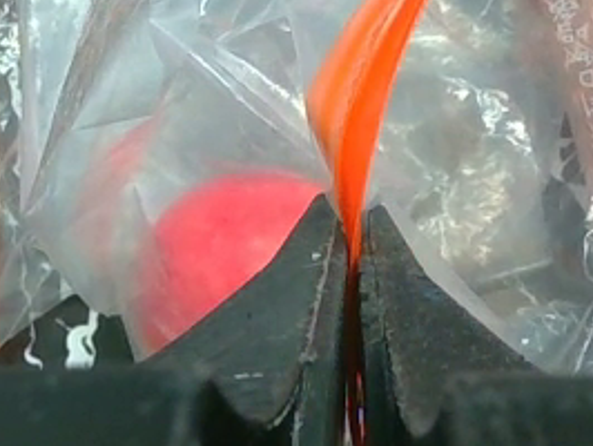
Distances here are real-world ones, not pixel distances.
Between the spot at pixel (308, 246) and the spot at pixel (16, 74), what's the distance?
30 centimetres
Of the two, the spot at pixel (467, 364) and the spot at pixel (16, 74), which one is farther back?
The spot at pixel (16, 74)
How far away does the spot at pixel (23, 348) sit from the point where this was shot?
36 centimetres
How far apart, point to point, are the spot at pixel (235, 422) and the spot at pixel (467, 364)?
4 centimetres
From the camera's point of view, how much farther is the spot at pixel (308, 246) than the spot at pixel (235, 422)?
8 centimetres
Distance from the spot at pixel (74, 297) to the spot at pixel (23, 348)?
3 centimetres
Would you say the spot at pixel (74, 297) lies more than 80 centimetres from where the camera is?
No
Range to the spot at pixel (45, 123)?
37 centimetres
